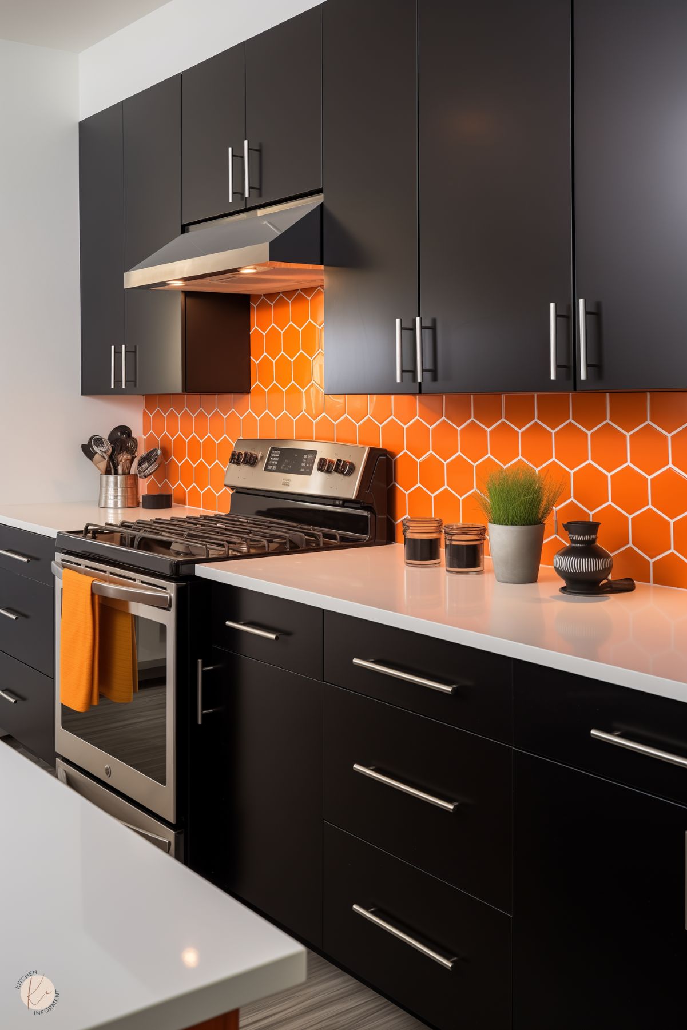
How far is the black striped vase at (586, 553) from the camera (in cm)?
204.9
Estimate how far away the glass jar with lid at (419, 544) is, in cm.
247.9
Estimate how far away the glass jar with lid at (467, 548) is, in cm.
235.5
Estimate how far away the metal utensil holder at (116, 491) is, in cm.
379.5
